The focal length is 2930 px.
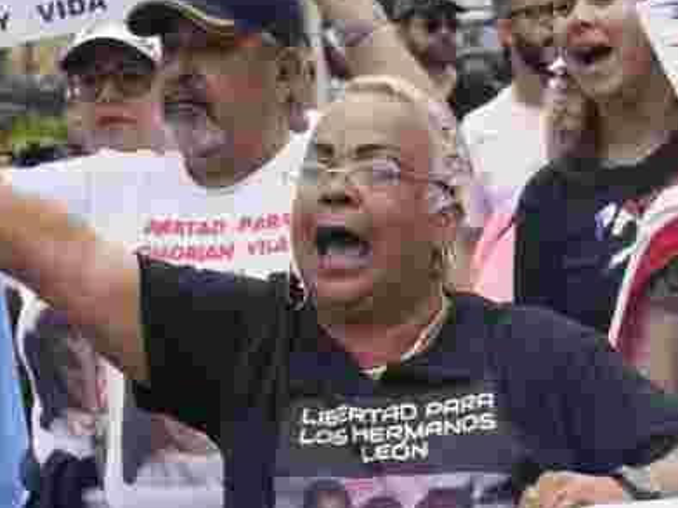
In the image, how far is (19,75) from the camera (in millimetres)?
21709

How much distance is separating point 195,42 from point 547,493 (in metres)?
1.85

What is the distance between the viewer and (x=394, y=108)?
157 inches

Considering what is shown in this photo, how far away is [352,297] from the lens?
3.92 meters

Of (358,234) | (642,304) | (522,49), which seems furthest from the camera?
(522,49)

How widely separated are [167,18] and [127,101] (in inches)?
41.9

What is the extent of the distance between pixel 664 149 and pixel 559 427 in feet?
4.99

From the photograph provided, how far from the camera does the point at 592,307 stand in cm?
516

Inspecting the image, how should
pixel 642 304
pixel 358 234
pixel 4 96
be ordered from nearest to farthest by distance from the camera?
1. pixel 358 234
2. pixel 642 304
3. pixel 4 96

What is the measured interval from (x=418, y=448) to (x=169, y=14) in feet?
5.11

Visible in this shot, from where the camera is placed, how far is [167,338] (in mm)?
4059

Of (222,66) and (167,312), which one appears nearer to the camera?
(167,312)

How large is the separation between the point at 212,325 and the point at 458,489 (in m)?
0.45

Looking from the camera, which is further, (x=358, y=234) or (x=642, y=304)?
(x=642, y=304)

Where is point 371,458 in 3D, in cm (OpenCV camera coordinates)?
(4, 27, 387)

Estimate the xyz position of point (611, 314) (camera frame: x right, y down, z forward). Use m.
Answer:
(0.48, 0.11, 5.13)

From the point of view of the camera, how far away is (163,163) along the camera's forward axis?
18.1 feet

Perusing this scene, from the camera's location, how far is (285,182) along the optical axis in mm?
5295

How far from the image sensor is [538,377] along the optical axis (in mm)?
3878

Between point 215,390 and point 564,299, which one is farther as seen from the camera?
point 564,299

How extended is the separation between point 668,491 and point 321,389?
500 mm

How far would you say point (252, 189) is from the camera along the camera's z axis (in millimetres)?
5302

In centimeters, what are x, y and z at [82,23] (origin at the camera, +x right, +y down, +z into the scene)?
(-59, -53, 668)
